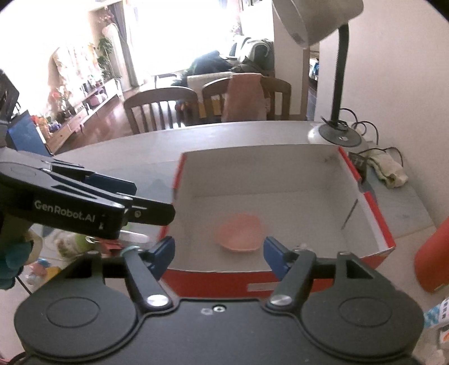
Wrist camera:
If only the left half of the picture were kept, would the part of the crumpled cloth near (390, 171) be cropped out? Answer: yes
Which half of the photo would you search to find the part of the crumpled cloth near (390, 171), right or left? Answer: right
